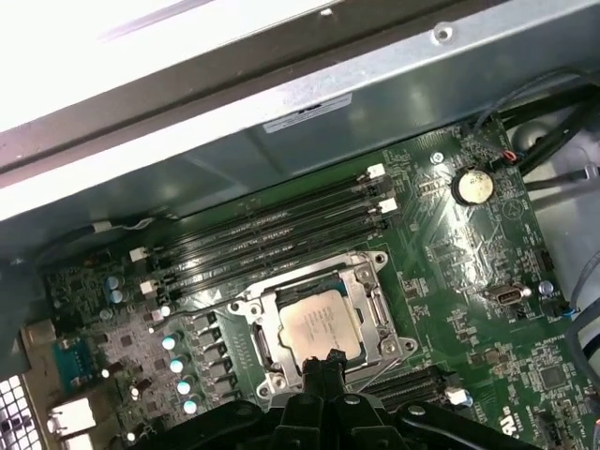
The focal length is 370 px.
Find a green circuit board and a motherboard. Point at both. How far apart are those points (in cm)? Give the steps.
Green circuit board: pixel (451, 250), depth ≈ 22.6 cm
Motherboard: pixel (400, 257), depth ≈ 22.8 cm
Difference across the image ≈ 3.1 cm
Depth difference = 22.8 − 22.6 = 0.2 cm
Distance = √(difference across the image² + depth difference²) = √(3.1² + 0.2²) = 3.1 cm
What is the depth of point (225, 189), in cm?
20.5
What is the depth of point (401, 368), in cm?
22.7
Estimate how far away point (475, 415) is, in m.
0.23
